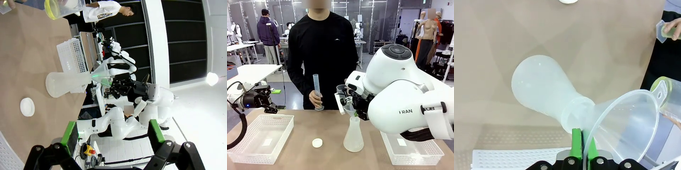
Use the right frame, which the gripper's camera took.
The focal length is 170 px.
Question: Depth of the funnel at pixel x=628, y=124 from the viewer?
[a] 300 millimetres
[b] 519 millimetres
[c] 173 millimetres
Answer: c

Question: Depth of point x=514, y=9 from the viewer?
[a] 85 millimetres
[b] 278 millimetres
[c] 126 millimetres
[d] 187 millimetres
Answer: b

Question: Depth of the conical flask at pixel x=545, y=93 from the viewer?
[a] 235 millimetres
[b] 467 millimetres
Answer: a

